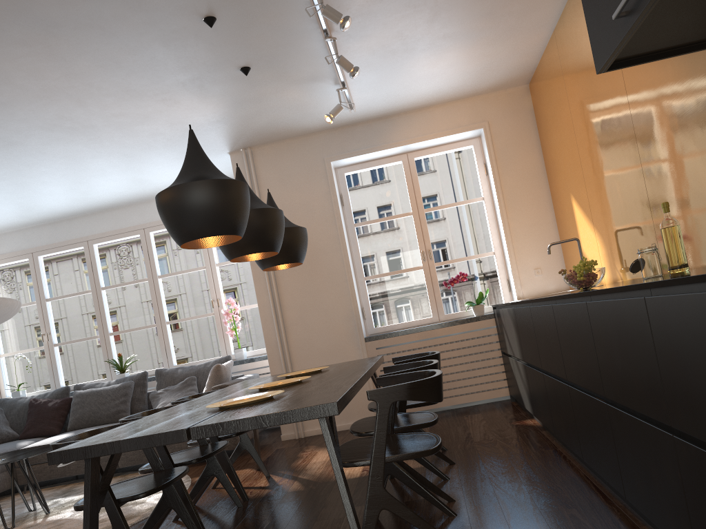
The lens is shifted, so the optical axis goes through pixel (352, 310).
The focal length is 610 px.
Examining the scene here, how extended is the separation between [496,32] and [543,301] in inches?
86.0

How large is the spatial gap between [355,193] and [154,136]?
53513 millimetres

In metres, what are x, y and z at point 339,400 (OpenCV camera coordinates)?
(-0.05, 0.32, 2.16)

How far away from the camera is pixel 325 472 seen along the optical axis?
411 cm

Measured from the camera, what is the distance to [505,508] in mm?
2716

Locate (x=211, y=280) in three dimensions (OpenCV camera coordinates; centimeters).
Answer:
(-158, -33, 682)

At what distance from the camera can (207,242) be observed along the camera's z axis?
2.87 m

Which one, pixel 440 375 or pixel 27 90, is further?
pixel 27 90

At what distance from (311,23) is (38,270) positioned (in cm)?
493

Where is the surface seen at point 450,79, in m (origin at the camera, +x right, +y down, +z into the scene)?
(0.81, -1.91, 5.04)

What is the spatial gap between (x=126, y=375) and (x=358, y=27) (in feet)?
15.0

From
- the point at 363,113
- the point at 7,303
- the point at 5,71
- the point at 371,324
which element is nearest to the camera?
the point at 5,71

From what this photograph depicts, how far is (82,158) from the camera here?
523 cm

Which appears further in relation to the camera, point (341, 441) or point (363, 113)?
point (363, 113)

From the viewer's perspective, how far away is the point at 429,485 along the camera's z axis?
2.94 metres

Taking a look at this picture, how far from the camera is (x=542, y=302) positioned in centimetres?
334

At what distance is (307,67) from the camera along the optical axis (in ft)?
14.1

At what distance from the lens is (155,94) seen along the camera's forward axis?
4267mm

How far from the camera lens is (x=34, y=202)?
621 cm

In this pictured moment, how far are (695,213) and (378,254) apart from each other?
54.4 m

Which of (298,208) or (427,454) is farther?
(298,208)

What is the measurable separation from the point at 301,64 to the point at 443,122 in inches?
71.3

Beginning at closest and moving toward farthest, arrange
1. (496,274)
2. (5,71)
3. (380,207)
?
(5,71)
(496,274)
(380,207)
